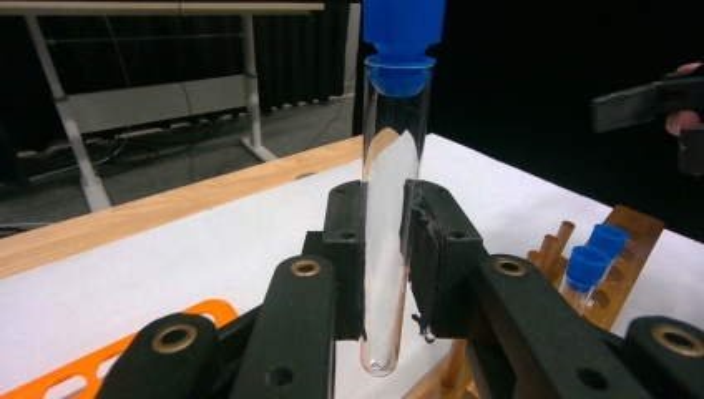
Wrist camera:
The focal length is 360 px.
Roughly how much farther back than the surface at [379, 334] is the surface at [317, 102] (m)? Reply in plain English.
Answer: The gap is 2.59 metres.
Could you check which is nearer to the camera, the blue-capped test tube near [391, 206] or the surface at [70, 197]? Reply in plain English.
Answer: It's the blue-capped test tube near [391, 206].
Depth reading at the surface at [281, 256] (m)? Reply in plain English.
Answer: Roughly 0.34 metres.
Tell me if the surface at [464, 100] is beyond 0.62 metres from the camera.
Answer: yes
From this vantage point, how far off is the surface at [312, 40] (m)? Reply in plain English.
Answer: Somewhere near 2.37 metres.
